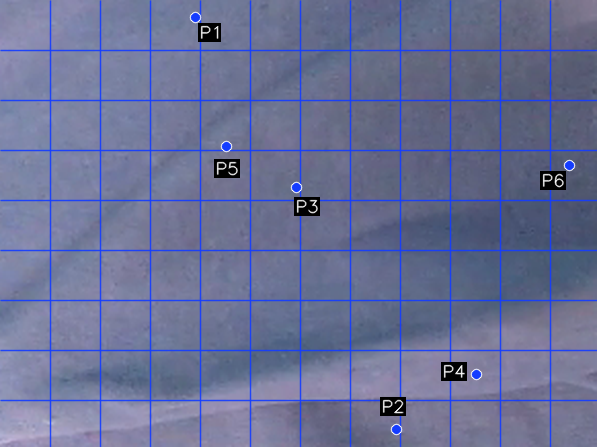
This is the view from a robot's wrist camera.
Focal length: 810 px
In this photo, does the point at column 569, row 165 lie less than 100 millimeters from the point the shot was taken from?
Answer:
nope
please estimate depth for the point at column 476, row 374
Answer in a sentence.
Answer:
The depth is 177 millimeters.
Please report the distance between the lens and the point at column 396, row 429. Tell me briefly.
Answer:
Looks like 182 millimeters.
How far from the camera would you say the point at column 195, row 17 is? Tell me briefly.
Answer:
About 212 millimeters from the camera.
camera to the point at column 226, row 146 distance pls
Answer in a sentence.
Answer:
I'd estimate 205 millimeters.
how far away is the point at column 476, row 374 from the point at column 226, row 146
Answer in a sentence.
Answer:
I'd say 83 millimeters.
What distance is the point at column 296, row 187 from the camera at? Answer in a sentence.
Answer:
That's 198 millimeters.
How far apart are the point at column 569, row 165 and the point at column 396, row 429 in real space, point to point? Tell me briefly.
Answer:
Looks like 72 millimeters.
